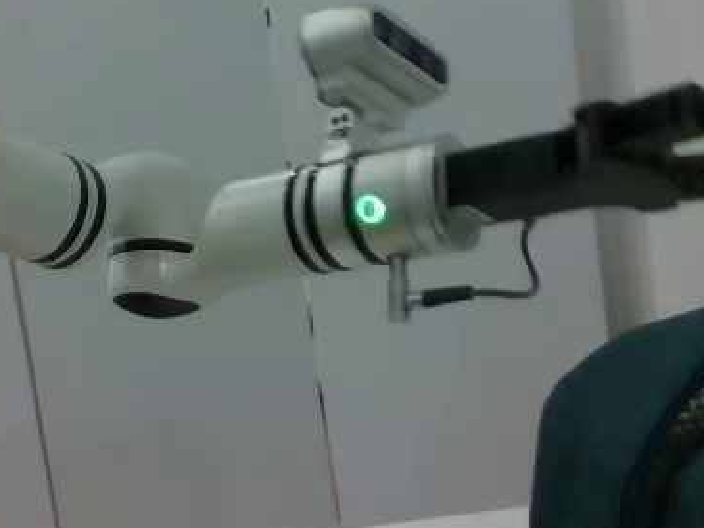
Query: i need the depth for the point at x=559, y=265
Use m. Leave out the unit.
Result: 1.47
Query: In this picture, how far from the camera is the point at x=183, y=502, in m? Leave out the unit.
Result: 1.61
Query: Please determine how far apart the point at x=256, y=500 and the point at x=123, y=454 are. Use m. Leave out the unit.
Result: 0.19
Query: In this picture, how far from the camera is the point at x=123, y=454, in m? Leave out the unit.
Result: 1.59
